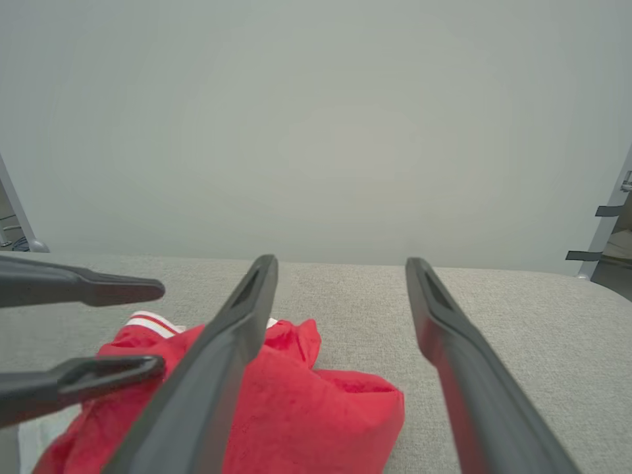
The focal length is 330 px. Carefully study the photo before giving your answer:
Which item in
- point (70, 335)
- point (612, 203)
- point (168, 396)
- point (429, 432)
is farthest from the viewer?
point (612, 203)

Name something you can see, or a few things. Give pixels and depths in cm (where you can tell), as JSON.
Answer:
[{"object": "pale panel", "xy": [305, 132], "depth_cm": 55.2}, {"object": "garment", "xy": [318, 409]}]

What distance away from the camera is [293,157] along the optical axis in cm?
57.5

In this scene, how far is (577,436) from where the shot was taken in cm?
20.5

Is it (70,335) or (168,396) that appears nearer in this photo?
(168,396)

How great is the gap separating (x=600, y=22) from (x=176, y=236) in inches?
31.72

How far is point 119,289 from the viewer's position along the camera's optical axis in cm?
15.4

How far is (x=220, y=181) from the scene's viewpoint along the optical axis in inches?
24.18

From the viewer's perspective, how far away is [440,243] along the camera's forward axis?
61.4 cm

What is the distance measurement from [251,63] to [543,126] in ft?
1.576

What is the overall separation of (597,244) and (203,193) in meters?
0.763

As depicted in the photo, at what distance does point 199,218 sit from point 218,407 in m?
0.633

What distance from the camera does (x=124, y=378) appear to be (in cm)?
11.9

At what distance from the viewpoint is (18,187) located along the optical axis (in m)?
0.687

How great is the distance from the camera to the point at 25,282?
14.0cm

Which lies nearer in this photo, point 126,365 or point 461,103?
point 126,365

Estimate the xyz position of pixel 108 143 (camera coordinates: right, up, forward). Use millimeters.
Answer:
(-389, 176, 609)

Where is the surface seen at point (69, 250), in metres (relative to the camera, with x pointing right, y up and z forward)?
(-0.565, -0.031, 0.748)
